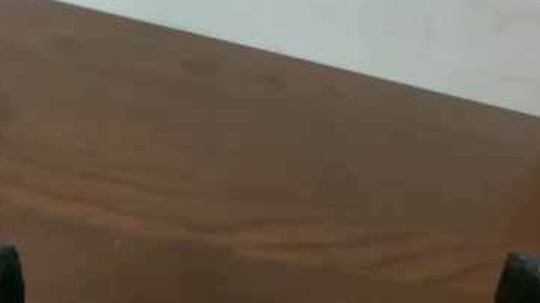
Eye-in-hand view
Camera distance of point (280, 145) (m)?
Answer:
0.457 m.
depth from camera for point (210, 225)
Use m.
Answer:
0.350 m.
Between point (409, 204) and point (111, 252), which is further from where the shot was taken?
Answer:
Point (409, 204).
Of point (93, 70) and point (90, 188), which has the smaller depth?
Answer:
Point (90, 188).
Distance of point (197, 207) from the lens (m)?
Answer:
0.362 m.
